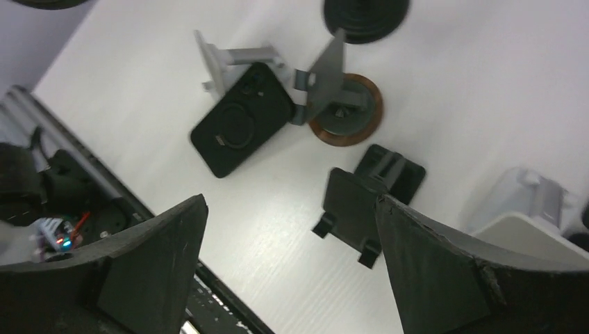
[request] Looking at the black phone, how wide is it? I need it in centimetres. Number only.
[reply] 7.6
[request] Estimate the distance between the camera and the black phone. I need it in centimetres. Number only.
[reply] 34.8
